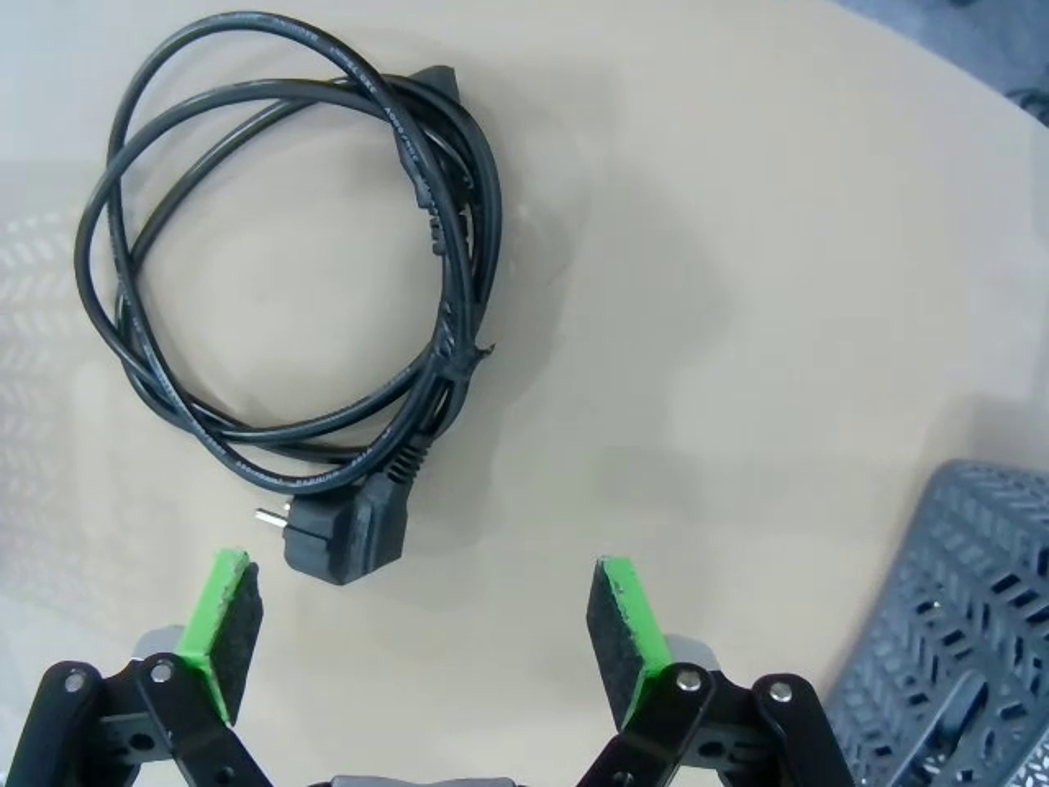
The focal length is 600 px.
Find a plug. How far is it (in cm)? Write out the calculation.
Position in the image: (345, 533)
Opposite edges: (343, 489), (377, 567)
Apparent size = √((377 − 343)² + (567 − 489)²) = 85 px
True size ≈ 2.9 cm
Depth = focal length × true size / apparent size = 600 × 2.9 / 85 = 20.5 cm
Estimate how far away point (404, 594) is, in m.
0.239
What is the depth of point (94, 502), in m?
0.226
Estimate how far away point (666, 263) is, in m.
0.203
